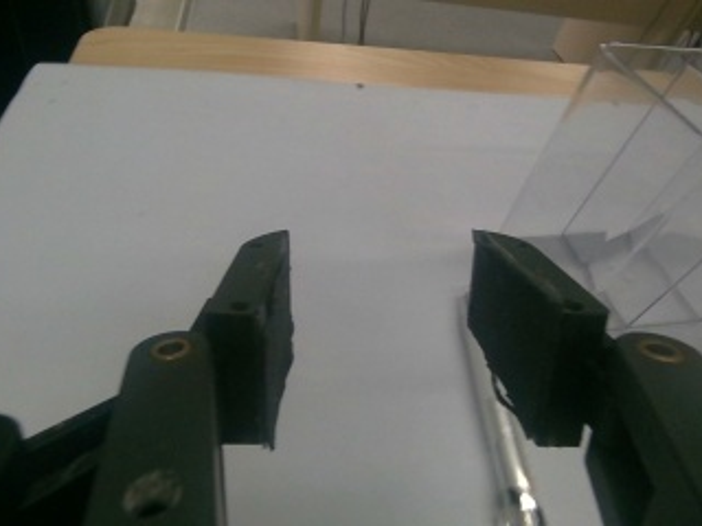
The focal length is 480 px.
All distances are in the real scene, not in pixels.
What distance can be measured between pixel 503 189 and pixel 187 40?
0.897 ft

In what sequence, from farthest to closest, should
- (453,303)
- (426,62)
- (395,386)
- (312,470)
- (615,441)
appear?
(426,62), (453,303), (395,386), (312,470), (615,441)

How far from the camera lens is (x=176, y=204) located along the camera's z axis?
0.743 ft

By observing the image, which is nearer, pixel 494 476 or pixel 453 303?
pixel 494 476

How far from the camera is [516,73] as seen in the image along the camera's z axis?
0.428 meters

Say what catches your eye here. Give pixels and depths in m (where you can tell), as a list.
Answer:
- pen (499,437): 0.176 m
- organiser box (681,187)

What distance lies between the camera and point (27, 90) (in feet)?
0.872

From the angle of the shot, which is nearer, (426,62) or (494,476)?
(494,476)

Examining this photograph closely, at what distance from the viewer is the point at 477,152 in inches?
11.76

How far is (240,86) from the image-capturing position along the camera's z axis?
0.305m

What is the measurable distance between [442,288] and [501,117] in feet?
0.558

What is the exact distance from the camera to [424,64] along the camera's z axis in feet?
1.348

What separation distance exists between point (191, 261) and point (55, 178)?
8.6 centimetres

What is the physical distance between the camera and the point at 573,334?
0.247ft

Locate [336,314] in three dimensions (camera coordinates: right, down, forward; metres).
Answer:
(-0.006, 0.022, 0.200)

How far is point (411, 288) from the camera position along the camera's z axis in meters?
0.217

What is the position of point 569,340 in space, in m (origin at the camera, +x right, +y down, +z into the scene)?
(0.034, 0.012, 0.076)

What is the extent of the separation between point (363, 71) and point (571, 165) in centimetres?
22.9
